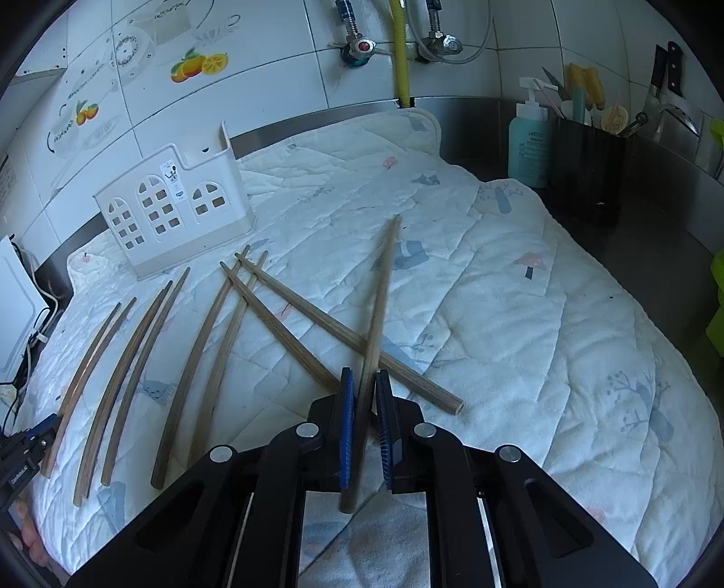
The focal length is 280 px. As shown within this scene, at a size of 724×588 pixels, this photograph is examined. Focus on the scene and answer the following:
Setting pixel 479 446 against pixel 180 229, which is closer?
pixel 479 446

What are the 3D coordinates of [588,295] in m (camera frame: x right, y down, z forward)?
(0.161, -0.009, 0.149)

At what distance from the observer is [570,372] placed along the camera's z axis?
0.114 m

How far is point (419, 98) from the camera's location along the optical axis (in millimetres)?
345

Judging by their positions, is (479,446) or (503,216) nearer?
(479,446)

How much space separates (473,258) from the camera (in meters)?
0.193

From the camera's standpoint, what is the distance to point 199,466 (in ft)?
0.175

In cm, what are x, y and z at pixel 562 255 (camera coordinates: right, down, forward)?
(16.7, -4.4, 18.5)

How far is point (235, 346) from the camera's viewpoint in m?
0.173

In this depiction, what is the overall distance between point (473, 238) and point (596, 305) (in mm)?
113

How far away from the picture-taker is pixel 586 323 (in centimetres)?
13.3

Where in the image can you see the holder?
(172, 212)

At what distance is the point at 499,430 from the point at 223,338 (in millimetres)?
180

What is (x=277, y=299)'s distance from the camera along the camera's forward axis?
0.662 feet

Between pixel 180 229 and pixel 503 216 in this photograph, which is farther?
pixel 180 229

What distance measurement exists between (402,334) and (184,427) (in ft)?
0.468

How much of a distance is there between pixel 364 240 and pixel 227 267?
133 mm

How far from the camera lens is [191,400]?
14.5cm

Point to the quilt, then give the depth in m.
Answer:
(565,343), 0.128 m
